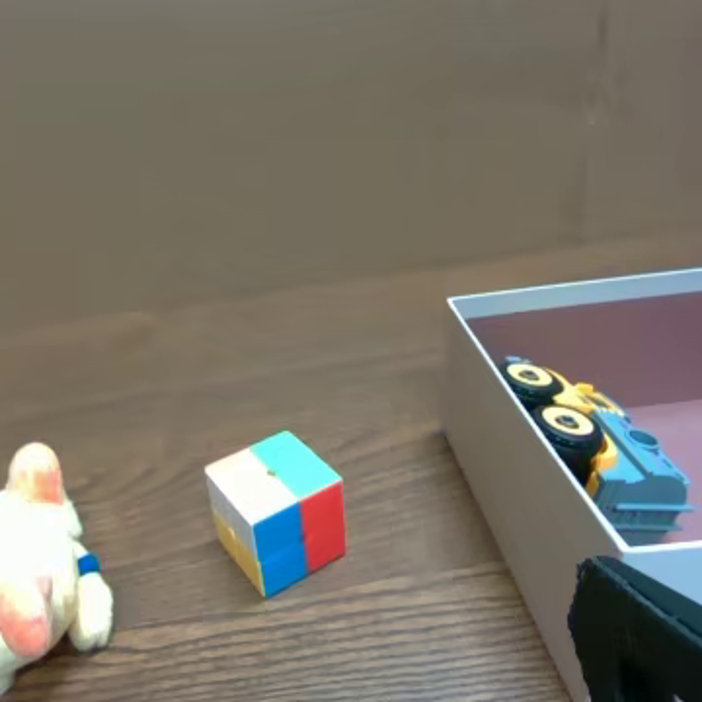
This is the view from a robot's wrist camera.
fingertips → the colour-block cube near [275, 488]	19.7 centimeters
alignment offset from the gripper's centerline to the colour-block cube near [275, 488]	0.5 centimeters to the right and 11.2 centimeters down
